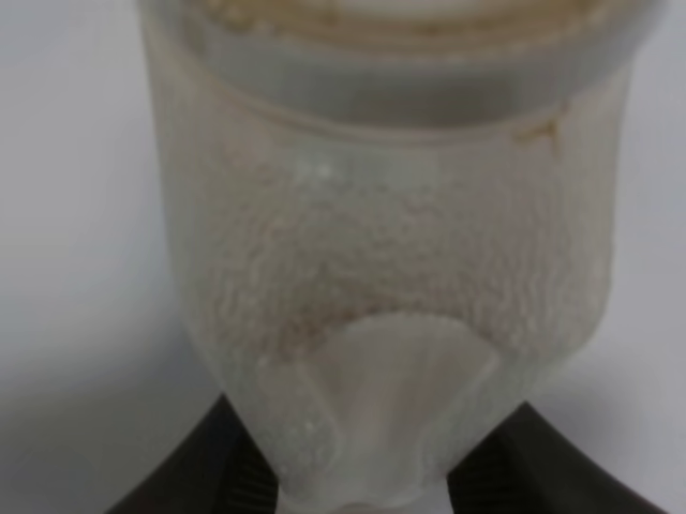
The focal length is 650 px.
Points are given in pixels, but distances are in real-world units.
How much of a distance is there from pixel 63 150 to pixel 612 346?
16.6 centimetres

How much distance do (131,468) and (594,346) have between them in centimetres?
12.3

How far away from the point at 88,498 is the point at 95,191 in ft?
0.278

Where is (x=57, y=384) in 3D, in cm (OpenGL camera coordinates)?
(-7.2, -3.2, -16.6)

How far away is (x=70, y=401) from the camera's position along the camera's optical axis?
0.539ft

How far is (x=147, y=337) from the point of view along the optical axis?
0.172m

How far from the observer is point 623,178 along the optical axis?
0.667ft

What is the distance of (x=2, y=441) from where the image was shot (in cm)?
15.9

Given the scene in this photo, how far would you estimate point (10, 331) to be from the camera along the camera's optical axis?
0.171 metres

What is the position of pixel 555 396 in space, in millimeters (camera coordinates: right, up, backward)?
(55, -36, -171)

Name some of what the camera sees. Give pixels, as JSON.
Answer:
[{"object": "bottle", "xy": [390, 268]}]

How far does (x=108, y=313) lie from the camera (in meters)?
0.175

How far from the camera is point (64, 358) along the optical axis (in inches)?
6.66

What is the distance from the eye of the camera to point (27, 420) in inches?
6.35
